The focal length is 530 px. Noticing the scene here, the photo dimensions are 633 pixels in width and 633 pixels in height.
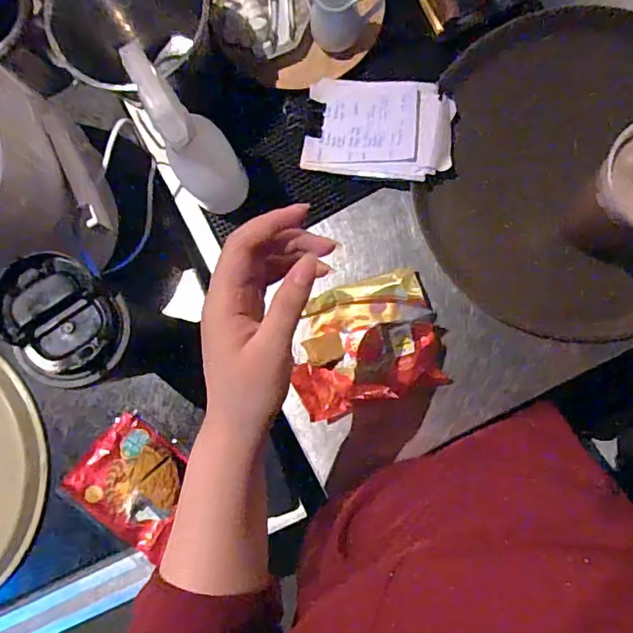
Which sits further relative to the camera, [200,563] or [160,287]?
[160,287]

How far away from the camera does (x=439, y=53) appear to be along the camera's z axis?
0.596 metres

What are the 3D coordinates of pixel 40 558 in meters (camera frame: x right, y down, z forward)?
(-0.322, 0.283, 0.613)

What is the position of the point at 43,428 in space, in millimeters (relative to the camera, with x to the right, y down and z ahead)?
(-316, 130, 607)

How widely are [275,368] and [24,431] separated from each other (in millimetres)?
441

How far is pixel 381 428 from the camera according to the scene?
568mm

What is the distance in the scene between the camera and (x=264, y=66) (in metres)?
0.589

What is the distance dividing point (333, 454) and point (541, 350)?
254mm

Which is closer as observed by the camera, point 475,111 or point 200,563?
point 200,563

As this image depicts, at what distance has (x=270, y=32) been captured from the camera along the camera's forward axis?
583 mm

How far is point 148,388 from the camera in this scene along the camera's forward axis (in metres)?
0.606

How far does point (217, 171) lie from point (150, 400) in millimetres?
269

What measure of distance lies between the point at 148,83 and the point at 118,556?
0.499m

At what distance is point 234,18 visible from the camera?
1.905 ft

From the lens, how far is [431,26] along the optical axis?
586mm

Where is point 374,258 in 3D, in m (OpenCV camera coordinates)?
(0.066, -0.066, 0.597)

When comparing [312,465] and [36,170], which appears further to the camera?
[312,465]

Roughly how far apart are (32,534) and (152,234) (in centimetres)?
37.4

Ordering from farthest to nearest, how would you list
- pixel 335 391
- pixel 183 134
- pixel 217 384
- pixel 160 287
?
1. pixel 160 287
2. pixel 335 391
3. pixel 183 134
4. pixel 217 384

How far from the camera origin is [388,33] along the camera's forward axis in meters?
0.594

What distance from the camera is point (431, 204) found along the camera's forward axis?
573mm

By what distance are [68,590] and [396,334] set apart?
0.471 meters

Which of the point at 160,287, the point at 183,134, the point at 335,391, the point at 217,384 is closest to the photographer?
the point at 217,384
